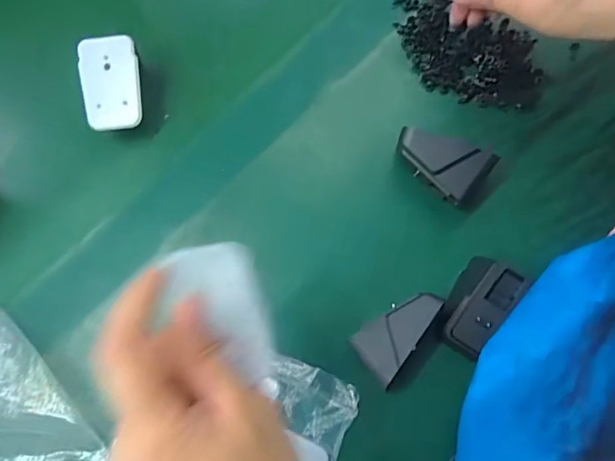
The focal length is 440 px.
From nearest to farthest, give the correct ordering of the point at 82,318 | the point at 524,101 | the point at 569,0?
1. the point at 569,0
2. the point at 82,318
3. the point at 524,101

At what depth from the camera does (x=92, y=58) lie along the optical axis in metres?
0.340

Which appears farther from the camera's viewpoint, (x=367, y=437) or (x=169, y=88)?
(x=169, y=88)

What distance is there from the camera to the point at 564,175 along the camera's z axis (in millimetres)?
336

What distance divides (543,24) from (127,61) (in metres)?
0.296

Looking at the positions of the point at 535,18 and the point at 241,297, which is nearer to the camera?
the point at 241,297

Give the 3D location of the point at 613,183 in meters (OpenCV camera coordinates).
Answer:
(0.226, -0.035, 0.327)

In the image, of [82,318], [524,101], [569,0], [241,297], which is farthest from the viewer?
[524,101]

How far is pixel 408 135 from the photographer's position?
30.9 cm

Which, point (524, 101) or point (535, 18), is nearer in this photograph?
point (535, 18)

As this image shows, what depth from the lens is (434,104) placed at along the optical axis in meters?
0.356

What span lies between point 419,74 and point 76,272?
0.303m

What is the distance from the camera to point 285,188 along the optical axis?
361mm

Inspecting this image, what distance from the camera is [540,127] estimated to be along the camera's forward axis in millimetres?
347

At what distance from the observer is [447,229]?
33.5cm

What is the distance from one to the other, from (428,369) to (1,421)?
29.5 cm

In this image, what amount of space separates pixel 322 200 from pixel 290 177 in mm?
33

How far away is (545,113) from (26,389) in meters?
0.434

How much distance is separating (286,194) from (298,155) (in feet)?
0.114

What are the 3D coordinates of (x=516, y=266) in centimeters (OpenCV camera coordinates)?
(14.8, 2.5, 31.5)

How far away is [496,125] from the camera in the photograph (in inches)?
13.79

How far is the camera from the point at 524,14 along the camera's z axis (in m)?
0.290

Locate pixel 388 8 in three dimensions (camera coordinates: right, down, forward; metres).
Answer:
(0.069, -0.188, 0.376)
